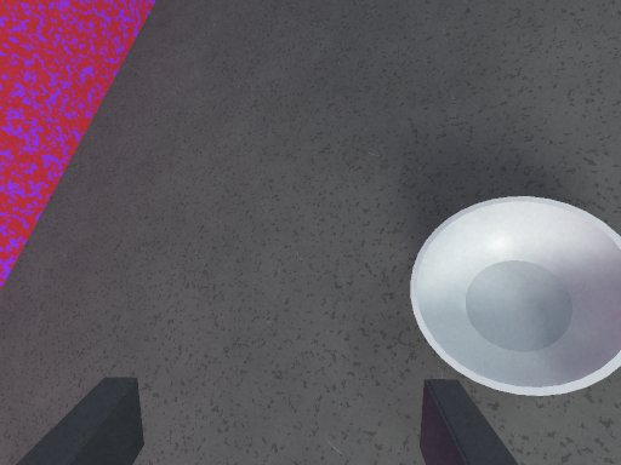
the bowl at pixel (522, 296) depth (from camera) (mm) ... 189
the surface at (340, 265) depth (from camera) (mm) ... 249
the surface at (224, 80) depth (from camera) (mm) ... 422
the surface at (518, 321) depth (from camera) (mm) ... 185
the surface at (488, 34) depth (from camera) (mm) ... 281
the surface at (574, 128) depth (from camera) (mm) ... 220
